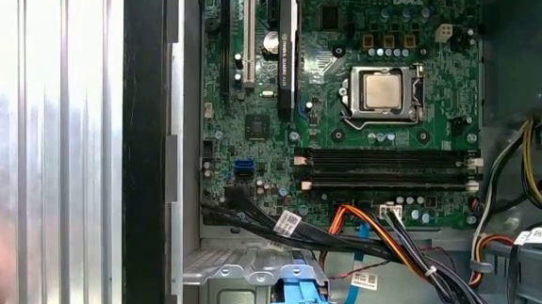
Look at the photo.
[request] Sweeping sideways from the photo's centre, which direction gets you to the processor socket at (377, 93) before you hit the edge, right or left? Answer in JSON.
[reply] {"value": "right"}
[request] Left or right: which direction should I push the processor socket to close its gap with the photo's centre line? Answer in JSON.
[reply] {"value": "left"}
